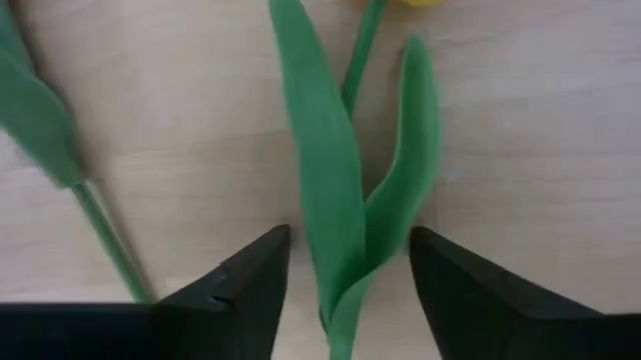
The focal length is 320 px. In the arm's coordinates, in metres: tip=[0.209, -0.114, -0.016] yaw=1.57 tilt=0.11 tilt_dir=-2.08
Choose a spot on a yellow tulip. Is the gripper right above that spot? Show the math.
Yellow tulip: pixel (346, 190)
Going straight down, the gripper lands at: (353, 237)
Gap right in the picture ≈ -0.003 m
Gap up in the picture ≈ 0.022 m
Picture right, in the arm's axes = (cos(yaw), sin(yaw)) = (cos(1.57), sin(1.57)) = (0.001, 1.000)
Picture up, in the arm's axes = (-sin(yaw), cos(yaw)) = (-1.000, 0.001)
Move = gap right * picture right + gap up * picture up = -0.003 * (0.001, 1.000) + 0.022 * (-1.000, 0.001) = (-0.022, -0.003) m
Goal = tip + move = (0.209, -0.114) + (-0.022, -0.003) = (0.187, -0.117) m
Length of the move = sqrt((-0.022)^2 + (-0.003)^2) = 0.022 m
Lined up (within 0.02 m)? 0.022 >= 0.02, so no
